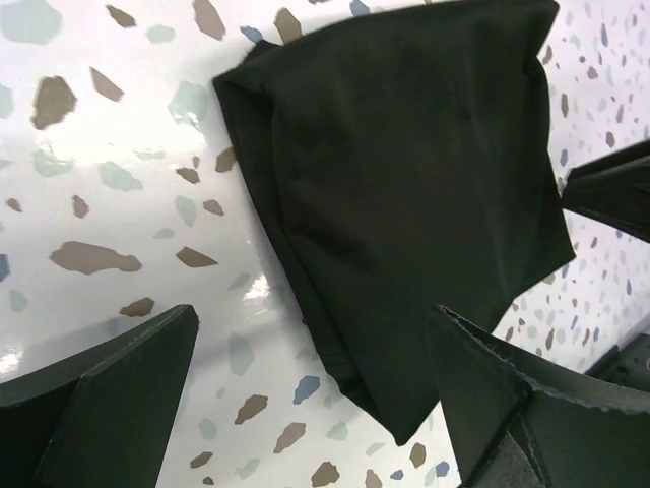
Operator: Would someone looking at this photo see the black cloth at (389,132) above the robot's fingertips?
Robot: Yes.
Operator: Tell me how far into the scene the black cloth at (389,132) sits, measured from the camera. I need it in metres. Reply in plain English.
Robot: The black cloth at (389,132) has a depth from the camera of 0.203 meters.
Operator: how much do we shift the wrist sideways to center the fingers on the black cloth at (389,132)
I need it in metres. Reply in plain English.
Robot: The arm's lateral step to align the jaws with the black cloth at (389,132) is 0.039 meters to the right.
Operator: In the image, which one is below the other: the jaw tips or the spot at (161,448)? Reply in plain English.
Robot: The spot at (161,448) appears below the jaw tips in the image.
